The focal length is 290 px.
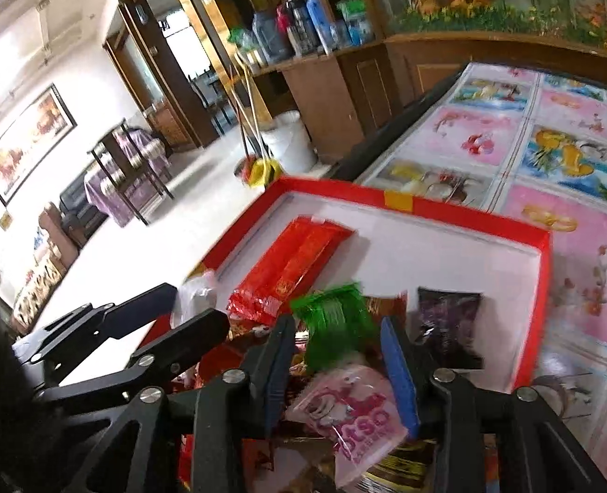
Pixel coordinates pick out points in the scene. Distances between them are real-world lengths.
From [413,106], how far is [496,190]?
24.2 centimetres

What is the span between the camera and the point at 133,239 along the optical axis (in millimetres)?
2470

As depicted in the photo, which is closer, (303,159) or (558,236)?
(558,236)

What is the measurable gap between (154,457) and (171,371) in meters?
0.057

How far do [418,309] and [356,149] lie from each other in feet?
0.855

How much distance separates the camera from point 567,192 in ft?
0.595

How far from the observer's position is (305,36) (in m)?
1.349

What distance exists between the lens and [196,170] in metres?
2.980

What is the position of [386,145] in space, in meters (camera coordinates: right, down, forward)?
(0.105, -0.133, 0.345)

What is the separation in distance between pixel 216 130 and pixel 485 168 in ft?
12.612

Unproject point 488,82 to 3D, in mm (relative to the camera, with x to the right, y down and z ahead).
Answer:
(322, -301, 370)

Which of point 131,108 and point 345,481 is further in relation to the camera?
point 131,108

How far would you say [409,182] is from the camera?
280mm

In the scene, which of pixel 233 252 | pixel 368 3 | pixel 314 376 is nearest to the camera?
pixel 314 376

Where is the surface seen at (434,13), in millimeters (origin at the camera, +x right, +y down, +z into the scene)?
(540, -1047, 850)

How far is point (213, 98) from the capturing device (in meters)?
3.543

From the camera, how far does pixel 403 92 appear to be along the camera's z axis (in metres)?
1.262

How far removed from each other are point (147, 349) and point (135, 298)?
0.066 m

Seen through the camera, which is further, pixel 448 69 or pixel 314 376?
pixel 448 69

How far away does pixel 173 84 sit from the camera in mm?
2899

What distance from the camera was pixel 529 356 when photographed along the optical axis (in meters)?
0.110

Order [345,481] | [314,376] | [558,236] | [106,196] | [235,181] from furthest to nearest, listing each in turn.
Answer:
[106,196], [235,181], [558,236], [314,376], [345,481]

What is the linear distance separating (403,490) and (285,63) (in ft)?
5.720
